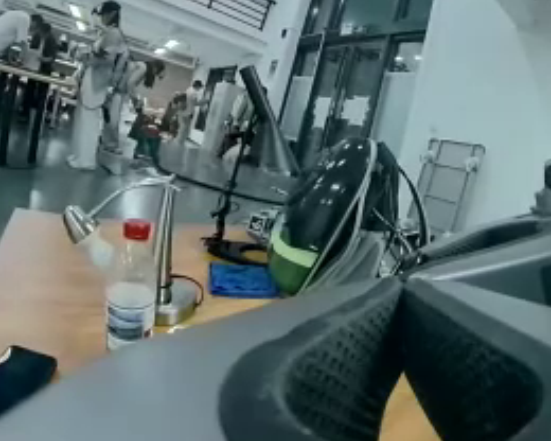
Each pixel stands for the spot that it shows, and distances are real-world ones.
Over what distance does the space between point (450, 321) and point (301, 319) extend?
0.132ft

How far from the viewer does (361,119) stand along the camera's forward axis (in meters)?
4.22

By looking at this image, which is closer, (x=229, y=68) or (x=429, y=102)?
(x=429, y=102)

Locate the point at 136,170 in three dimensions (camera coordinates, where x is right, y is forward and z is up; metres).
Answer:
(-1.508, 3.593, 0.475)

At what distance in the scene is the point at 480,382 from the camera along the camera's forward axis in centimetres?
7.1

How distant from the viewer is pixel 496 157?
2.36 meters

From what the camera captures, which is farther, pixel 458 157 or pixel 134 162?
pixel 134 162

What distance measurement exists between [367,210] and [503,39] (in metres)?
2.90

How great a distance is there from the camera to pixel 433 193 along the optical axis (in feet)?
9.59

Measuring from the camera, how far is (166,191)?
0.61 metres

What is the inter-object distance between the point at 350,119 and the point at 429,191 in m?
1.92

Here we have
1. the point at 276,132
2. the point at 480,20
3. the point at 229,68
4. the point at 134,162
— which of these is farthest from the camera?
the point at 229,68

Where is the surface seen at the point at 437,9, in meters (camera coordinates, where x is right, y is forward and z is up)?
(1.684, 2.706, 2.333)

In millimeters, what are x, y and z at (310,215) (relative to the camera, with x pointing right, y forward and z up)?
(78, 751, 11)

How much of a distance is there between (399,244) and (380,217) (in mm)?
96

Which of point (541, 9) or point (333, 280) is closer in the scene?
point (333, 280)

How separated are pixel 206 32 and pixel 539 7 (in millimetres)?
5251

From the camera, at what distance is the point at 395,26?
3514mm

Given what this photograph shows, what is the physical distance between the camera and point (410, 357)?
4.14 inches

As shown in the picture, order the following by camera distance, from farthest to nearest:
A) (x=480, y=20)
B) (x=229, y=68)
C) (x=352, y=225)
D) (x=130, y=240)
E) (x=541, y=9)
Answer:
(x=229, y=68)
(x=480, y=20)
(x=541, y=9)
(x=352, y=225)
(x=130, y=240)

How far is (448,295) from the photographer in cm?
8.9

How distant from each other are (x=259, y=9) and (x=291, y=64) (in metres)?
1.24

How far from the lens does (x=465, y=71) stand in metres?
2.53
